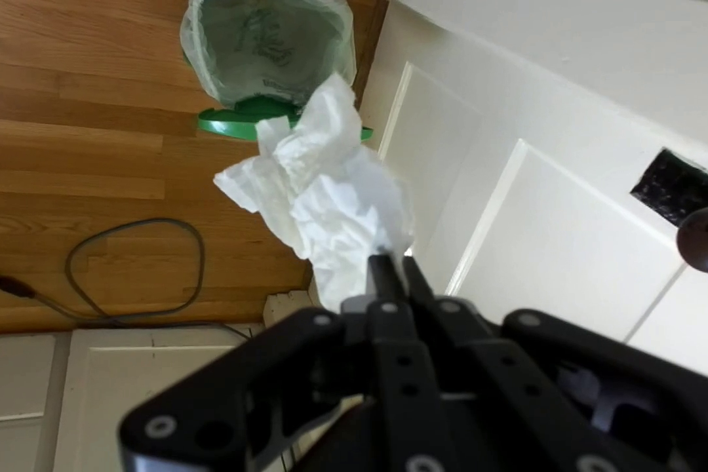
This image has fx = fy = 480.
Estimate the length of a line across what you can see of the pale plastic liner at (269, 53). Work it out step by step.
Actual size ≈ 29.5 cm
Opposite edges: (185, 53), (354, 53)
Apparent size = 354 - 185 = 169 px
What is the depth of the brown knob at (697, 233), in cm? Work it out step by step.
Actual size ≈ 5.1 cm
Opposite edges: (697, 210), (697, 269)
Apparent size = 269 - 210 = 59 px
Depth = focal length * actual size / apparent size = 480 * 5.1 / 59 = 41.5 cm
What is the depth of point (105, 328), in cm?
134.9
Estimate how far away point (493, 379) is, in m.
0.09
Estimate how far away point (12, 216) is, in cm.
109.6
